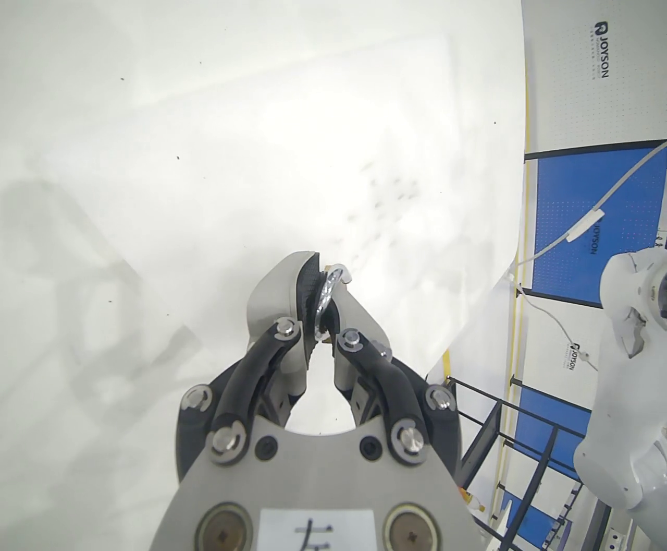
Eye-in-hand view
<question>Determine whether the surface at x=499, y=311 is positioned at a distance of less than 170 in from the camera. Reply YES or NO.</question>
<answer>YES</answer>
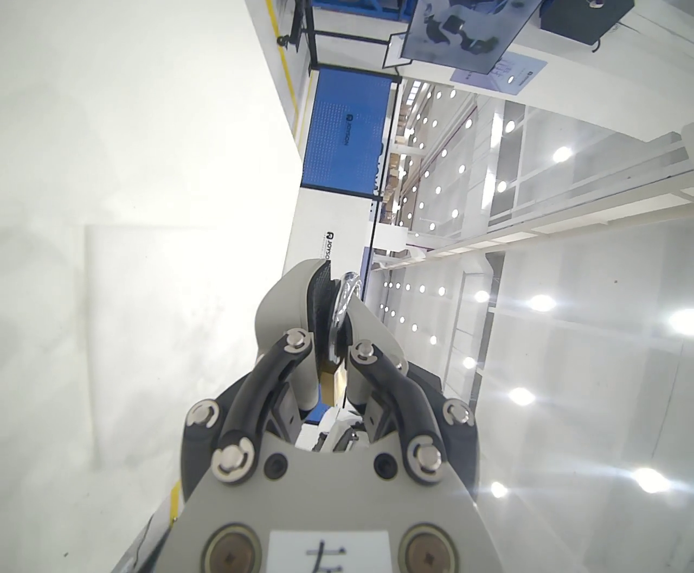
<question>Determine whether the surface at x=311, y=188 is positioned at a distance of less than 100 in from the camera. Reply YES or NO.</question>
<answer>NO</answer>
